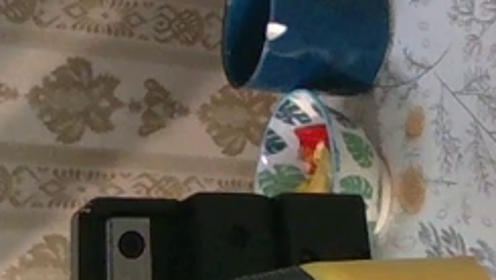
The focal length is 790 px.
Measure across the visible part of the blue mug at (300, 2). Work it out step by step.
Physical size ~ 11.0 cm
Endpoints: (228, 0), (390, 6)
Size in pixels = sqrt((390 - 228)**2 + (6 - 0)**2) = 162 px
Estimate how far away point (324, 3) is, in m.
0.481
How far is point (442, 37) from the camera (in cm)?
45.3
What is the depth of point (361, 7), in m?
0.496
